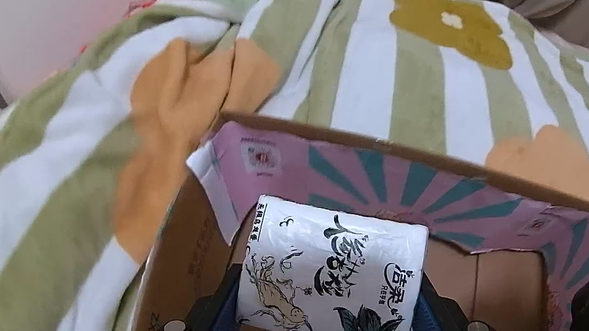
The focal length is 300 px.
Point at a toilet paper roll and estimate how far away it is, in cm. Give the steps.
Location: (339, 278)
Edge pixels: (245, 258), (418, 292)
Span in pixels = sqrt((418 - 245)^2 + (292 - 258)^2) = 176 px
Actual span: about 6.0 cm
Depth = focal length * actual span / span in pixels = 300 * 6.0 / 176 = 10.2 cm
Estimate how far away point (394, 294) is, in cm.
9.4
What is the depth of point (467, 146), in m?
0.320
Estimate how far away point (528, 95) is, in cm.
37.7
